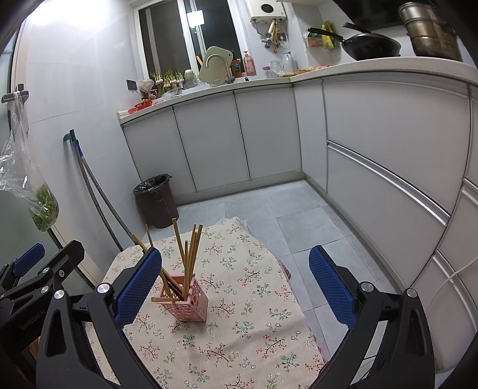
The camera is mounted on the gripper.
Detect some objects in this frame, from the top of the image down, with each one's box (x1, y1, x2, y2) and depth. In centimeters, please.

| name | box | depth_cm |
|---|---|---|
| green cutting board | [199, 46, 234, 83] | 124.1 |
| pink soap bottle | [243, 51, 257, 76] | 137.7 |
| clear plastic bag | [161, 87, 182, 101] | 139.5 |
| black trash can | [134, 174, 179, 228] | 106.4 |
| pink plastic basket | [157, 274, 209, 322] | 31.6 |

